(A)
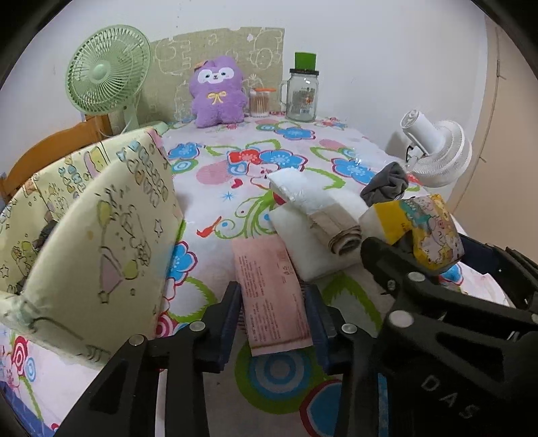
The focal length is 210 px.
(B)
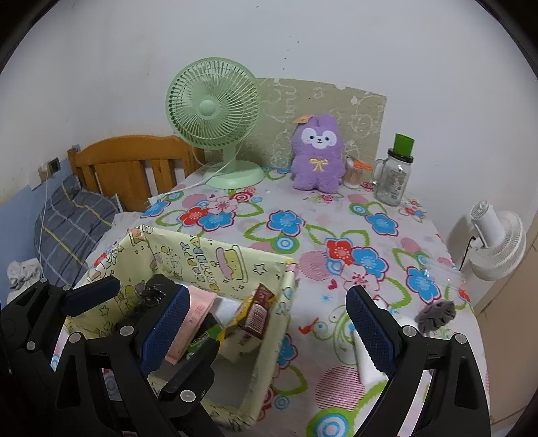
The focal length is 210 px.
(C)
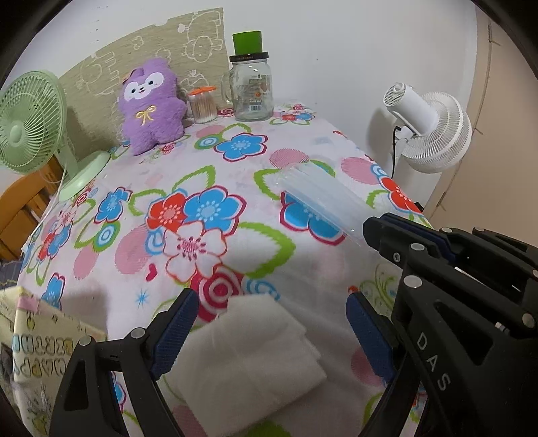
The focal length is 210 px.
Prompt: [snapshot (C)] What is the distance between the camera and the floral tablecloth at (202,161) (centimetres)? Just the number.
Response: 27.5

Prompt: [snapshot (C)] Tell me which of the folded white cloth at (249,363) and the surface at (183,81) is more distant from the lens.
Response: surface at (183,81)

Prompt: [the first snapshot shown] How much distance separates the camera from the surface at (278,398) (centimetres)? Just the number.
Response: 9.0

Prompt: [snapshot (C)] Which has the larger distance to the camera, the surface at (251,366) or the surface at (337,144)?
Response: surface at (337,144)

